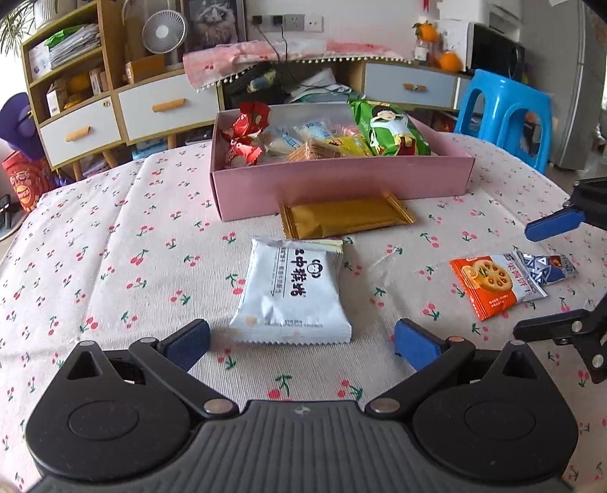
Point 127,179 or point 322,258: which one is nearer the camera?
point 322,258

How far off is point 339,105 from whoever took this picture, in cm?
about 35.3 centimeters

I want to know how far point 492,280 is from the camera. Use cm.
about 16.0 centimeters

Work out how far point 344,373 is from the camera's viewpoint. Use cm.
about 12.9 centimeters

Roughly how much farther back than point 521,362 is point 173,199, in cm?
about 18.1 centimeters

